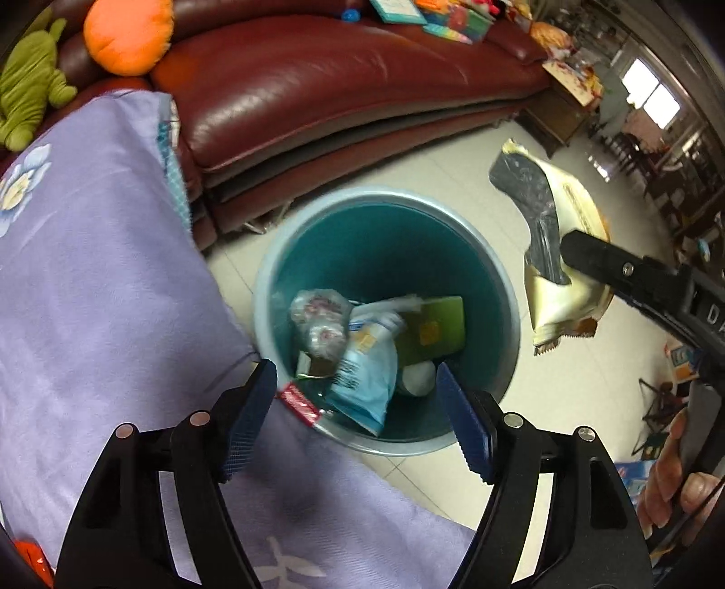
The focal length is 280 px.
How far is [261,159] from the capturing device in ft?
1.270

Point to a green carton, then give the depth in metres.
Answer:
[442, 324], 0.271 metres

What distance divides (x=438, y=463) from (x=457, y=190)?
839mm

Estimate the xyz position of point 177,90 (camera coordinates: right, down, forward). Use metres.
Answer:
(-0.280, -0.324, 0.285)

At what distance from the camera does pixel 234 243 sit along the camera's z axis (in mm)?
647

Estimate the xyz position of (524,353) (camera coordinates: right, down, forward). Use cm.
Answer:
(50.0, 17.4, 70.0)

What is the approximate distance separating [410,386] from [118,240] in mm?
294

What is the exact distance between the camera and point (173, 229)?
0.540 ft

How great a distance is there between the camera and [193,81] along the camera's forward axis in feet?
0.973

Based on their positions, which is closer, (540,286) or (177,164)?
(540,286)

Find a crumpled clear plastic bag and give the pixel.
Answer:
[319,324]

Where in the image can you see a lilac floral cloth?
(104, 271)

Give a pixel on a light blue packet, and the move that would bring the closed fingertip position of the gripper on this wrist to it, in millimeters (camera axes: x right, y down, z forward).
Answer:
[367, 380], offset (10, 30, 71)

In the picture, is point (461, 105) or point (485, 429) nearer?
point (485, 429)

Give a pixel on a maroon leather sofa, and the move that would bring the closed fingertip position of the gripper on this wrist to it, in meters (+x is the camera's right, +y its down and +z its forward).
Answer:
(340,91), offset (-0.023, -0.374, 0.245)

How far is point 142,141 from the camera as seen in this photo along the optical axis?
0.199m

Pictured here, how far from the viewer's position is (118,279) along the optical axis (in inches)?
4.43

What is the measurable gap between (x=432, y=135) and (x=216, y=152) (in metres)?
0.646

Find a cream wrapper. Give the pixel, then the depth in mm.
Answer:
[564, 298], 105 mm

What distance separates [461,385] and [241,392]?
0.075 meters

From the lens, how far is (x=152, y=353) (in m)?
0.106

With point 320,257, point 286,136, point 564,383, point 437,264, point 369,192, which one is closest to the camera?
point 369,192

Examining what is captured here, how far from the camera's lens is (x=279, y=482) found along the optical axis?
103 mm
